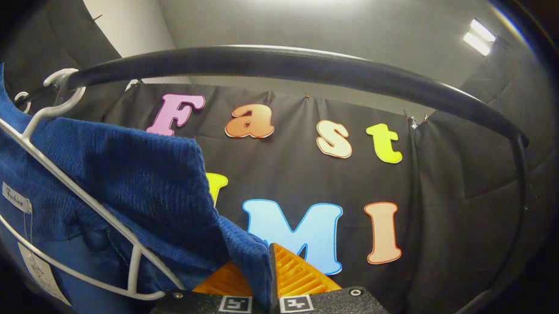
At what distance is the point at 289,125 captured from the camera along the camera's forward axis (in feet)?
2.984

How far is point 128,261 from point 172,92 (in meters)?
1.120

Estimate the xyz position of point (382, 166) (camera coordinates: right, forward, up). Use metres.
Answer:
(0.469, 0.798, -0.050)

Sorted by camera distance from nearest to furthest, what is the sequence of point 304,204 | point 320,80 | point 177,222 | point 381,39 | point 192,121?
point 320,80 < point 177,222 < point 304,204 < point 192,121 < point 381,39

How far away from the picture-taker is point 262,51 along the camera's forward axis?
76mm

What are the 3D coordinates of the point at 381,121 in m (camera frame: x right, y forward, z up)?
(0.599, 1.008, 0.232)

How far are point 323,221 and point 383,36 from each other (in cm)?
197.6

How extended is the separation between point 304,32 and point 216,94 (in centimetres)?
132.7

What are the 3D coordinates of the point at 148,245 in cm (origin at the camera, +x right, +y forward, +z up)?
(-10.0, 11.2, -8.0)

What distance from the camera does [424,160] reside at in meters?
0.785

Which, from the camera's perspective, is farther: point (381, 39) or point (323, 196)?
point (381, 39)

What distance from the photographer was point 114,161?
0.356ft

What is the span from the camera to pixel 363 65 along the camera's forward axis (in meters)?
0.075

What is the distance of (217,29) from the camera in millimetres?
1605

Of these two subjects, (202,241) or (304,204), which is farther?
(304,204)

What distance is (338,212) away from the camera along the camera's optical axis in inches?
25.44

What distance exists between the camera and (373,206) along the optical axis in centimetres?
67.3

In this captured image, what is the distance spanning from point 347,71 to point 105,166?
0.178 meters

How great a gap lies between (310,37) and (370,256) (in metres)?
2.076

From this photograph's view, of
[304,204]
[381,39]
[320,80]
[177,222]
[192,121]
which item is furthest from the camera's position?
[381,39]

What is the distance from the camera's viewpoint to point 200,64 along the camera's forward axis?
77mm

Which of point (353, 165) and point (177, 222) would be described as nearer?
point (177, 222)

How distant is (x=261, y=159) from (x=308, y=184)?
0.713 ft
